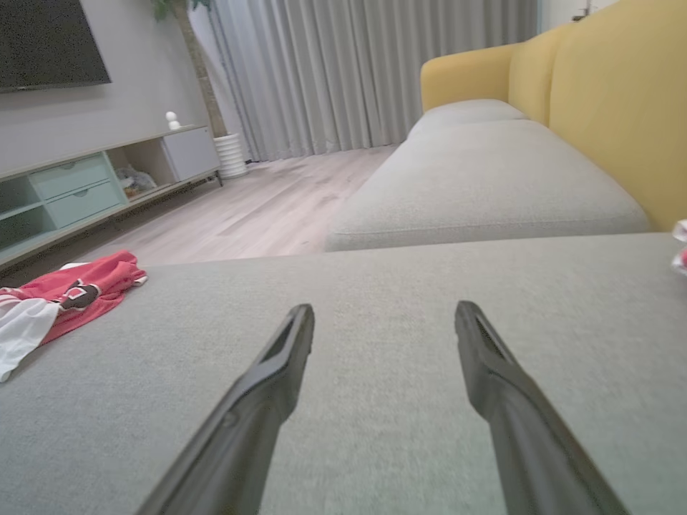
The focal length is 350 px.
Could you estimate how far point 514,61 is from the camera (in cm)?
210.9

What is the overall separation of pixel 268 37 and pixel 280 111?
0.647m

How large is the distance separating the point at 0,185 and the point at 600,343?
254.3cm

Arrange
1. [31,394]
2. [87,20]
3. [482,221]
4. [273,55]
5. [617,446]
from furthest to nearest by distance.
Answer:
[273,55] → [87,20] → [482,221] → [31,394] → [617,446]

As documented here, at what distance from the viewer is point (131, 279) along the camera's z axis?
47.6 cm

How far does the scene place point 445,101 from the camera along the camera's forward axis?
2602 millimetres

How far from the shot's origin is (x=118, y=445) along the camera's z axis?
0.749 feet

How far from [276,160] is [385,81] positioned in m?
1.378

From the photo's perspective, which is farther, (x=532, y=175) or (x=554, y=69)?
(x=554, y=69)

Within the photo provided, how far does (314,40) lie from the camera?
11.361ft

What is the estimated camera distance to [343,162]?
3183 millimetres

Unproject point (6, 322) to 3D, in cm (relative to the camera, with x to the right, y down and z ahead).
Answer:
(-32.9, 6.4, 36.1)

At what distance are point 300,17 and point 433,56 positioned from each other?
127.7 cm

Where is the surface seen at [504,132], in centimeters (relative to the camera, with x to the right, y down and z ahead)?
(49.1, -38.2, 105.9)

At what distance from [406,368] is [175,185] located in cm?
279.4

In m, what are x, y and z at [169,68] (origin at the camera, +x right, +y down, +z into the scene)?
(-1.417, -1.552, 3.133)

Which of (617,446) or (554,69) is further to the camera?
(554,69)

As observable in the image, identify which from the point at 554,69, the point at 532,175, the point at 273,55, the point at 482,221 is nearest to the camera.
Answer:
the point at 482,221

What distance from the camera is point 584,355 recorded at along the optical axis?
0.204 metres

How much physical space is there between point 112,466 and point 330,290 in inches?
8.19

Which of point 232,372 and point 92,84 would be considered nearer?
point 232,372

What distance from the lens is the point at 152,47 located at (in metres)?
2.982

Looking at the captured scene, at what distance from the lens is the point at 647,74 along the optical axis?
0.591 meters
